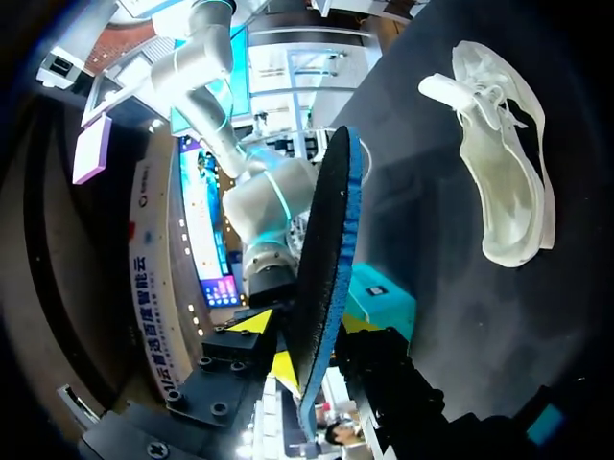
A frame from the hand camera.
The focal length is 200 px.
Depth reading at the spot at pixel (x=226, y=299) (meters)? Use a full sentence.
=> The photo places the spot at pixel (x=226, y=299) at a depth of 7.06 m.
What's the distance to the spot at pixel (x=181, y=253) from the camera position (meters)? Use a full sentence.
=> The range from the camera to the spot at pixel (x=181, y=253) is 5.98 m.
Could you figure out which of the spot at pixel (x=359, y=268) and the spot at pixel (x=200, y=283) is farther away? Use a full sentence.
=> Of the spot at pixel (x=359, y=268) and the spot at pixel (x=200, y=283), the more remote from the camera is the spot at pixel (x=200, y=283).
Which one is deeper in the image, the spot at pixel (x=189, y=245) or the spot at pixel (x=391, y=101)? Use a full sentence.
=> Of the spot at pixel (x=391, y=101) and the spot at pixel (x=189, y=245), the one sitting further away is the spot at pixel (x=189, y=245).
